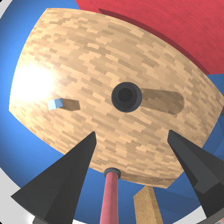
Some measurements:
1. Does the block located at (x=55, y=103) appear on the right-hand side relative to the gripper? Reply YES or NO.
NO
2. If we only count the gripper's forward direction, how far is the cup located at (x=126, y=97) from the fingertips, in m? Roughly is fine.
Approx. 0.29 m
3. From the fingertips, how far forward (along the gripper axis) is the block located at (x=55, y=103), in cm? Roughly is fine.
Approx. 23 cm
